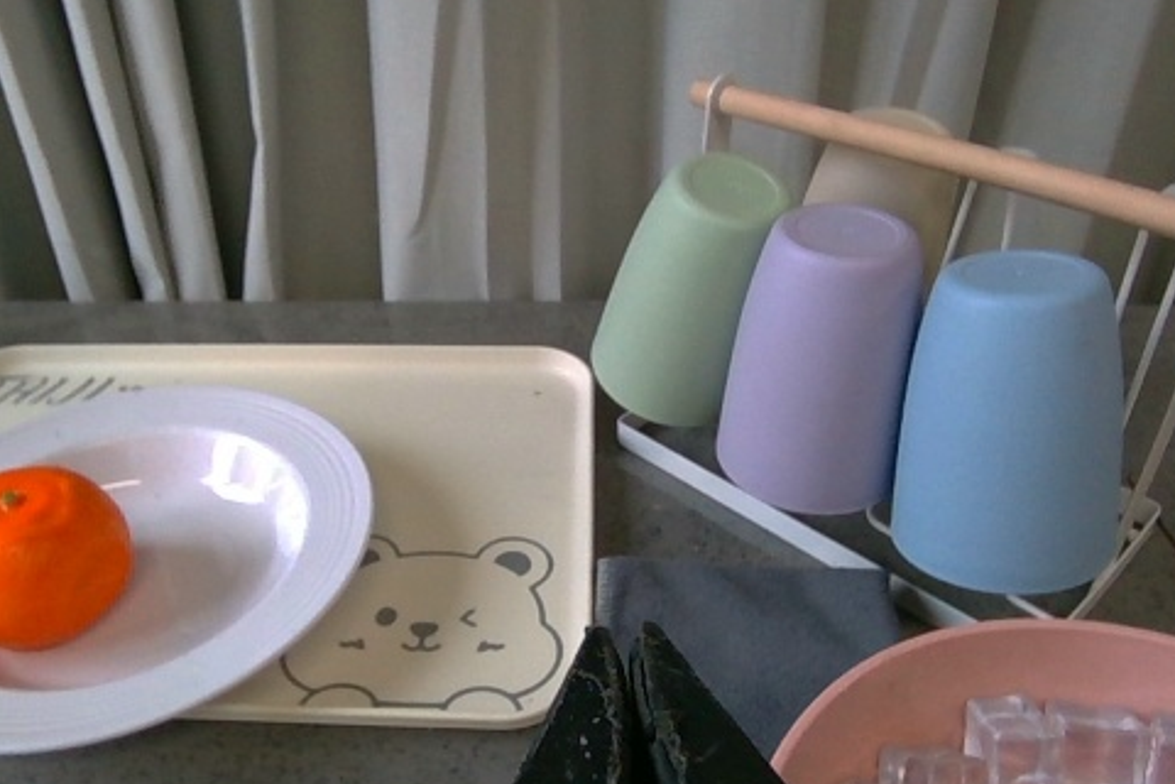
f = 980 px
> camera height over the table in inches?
12 in
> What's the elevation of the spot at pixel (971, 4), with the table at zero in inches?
8 in
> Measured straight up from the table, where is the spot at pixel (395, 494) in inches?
0 in
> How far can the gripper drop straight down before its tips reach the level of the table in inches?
9 in
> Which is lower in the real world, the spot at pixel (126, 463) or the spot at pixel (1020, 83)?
The spot at pixel (126, 463)
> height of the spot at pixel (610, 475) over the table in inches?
0 in
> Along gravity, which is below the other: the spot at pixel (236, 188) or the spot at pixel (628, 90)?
The spot at pixel (236, 188)
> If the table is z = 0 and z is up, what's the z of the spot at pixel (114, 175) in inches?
4 in
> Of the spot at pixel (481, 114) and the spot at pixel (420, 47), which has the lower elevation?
The spot at pixel (481, 114)
